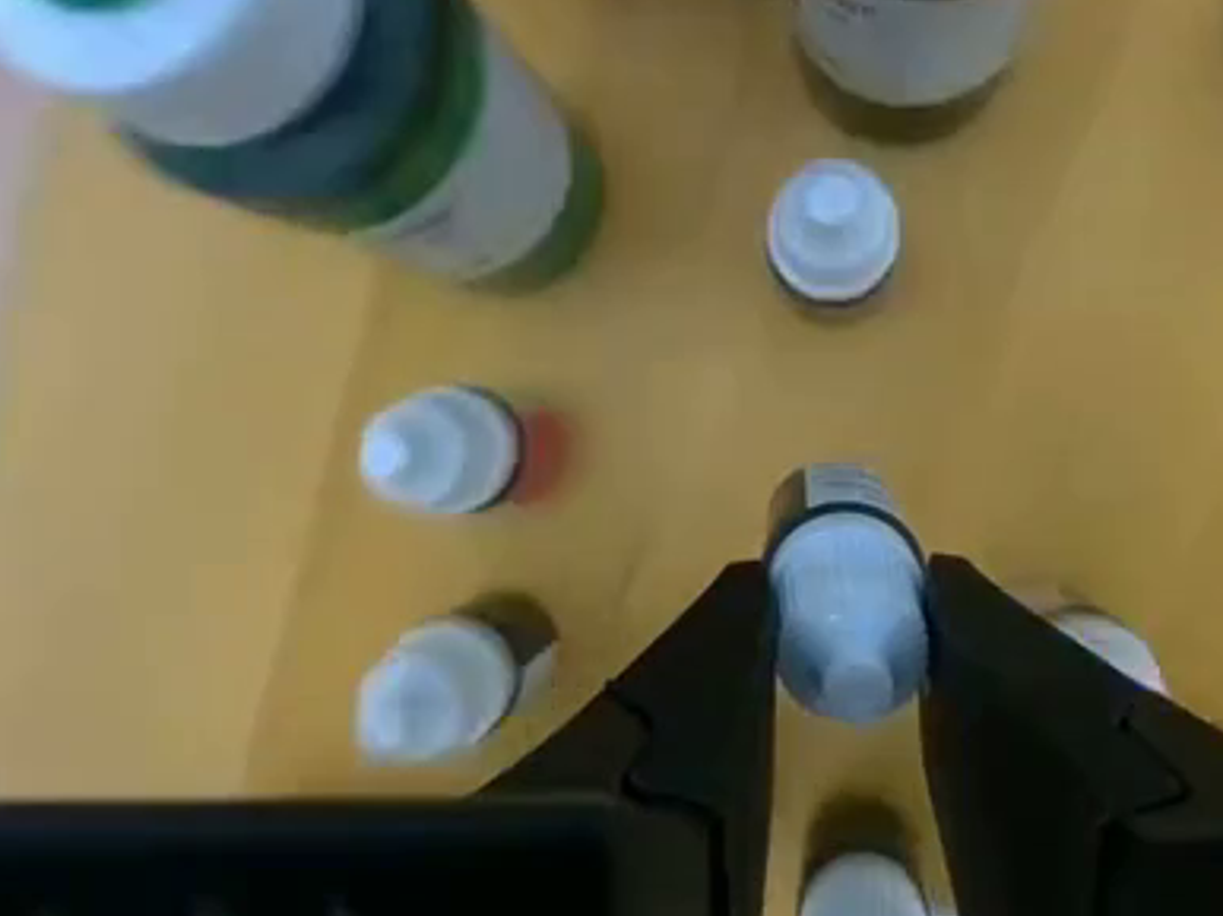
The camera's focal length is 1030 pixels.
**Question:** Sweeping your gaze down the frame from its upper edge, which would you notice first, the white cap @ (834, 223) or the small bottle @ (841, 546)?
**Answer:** the white cap

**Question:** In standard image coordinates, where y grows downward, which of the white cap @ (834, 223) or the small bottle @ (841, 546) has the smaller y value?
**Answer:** the white cap

